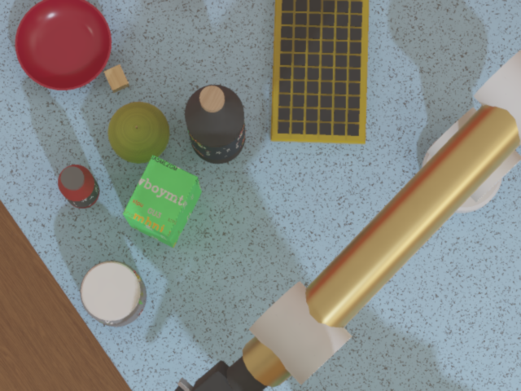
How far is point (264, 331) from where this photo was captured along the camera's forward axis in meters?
2.188

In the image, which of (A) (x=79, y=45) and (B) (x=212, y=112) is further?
(A) (x=79, y=45)

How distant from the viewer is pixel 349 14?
8.470ft

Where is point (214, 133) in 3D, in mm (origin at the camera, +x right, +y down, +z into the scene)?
(-58, -79, 2365)

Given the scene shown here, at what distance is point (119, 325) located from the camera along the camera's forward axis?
251.0 centimetres

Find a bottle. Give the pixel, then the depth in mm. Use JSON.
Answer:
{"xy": [78, 186], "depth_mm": 2427}

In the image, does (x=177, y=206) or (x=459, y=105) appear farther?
(x=459, y=105)

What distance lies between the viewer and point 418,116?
8.458 ft

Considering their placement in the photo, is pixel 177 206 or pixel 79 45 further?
pixel 79 45

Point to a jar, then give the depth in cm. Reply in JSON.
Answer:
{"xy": [113, 293], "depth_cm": 244.5}

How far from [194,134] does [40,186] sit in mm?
291

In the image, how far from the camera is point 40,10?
2.578 metres

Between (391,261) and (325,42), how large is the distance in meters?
0.491

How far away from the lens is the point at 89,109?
258.0 cm

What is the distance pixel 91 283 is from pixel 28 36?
1.220 ft

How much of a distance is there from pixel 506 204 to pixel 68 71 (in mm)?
628

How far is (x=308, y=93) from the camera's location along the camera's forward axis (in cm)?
256.8

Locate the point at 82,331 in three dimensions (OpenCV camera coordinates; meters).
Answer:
(-0.329, 0.251, 3.467)

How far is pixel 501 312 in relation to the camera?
254.4 cm
